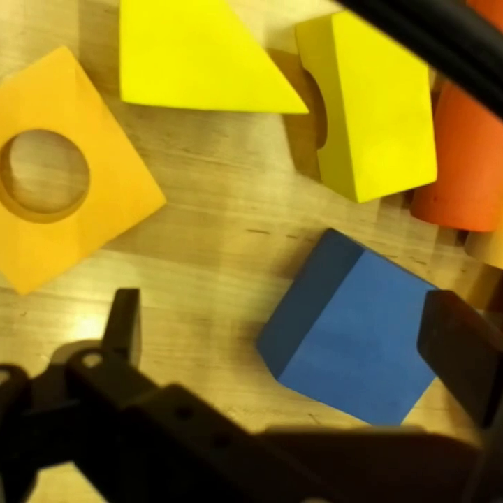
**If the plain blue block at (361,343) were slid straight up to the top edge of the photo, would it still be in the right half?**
Yes

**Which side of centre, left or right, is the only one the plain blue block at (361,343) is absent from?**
Left

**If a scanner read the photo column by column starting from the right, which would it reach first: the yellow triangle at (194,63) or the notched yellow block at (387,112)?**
The notched yellow block

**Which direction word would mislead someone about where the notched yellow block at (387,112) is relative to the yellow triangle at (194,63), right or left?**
Left

